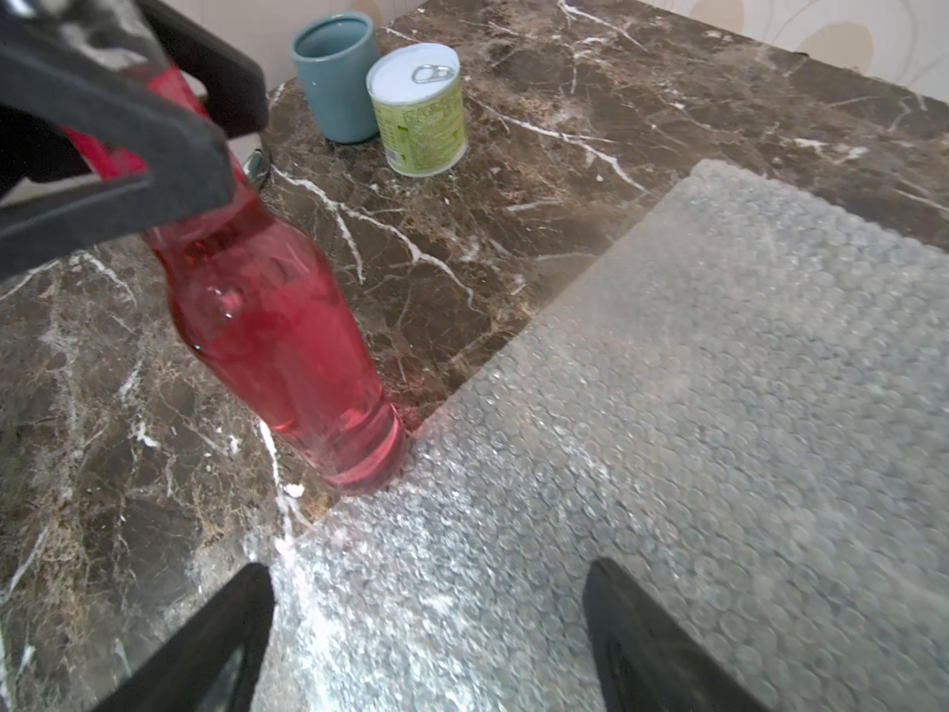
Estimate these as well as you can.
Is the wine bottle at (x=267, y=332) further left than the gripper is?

yes

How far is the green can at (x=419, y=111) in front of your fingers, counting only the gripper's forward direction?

roughly 28.1cm

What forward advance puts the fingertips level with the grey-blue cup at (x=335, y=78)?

roughly 32.5cm

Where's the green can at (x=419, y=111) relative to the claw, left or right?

left

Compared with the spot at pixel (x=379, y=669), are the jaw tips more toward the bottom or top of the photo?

top

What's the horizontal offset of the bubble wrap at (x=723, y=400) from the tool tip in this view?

right 16.2cm

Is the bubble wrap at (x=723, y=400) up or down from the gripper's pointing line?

down

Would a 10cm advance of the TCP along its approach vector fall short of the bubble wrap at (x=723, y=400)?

yes

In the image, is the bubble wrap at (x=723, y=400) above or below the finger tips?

above

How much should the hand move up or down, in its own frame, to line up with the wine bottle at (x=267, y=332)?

up 3.9cm

